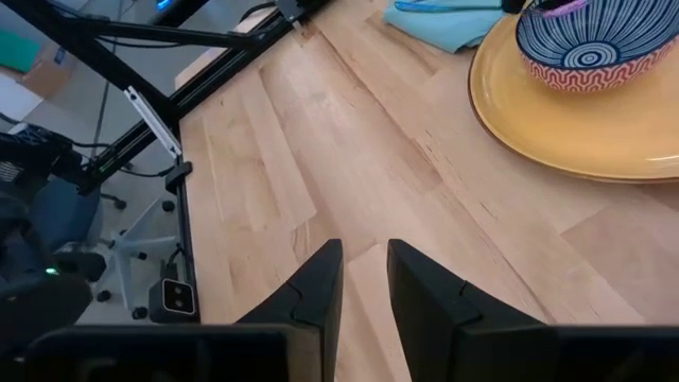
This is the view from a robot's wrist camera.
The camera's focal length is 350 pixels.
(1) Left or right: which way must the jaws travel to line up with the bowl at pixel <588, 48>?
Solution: right
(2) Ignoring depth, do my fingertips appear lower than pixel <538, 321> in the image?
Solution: no
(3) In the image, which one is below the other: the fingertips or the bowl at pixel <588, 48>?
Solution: the fingertips
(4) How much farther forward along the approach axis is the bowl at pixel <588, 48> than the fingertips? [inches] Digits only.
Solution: 10.1
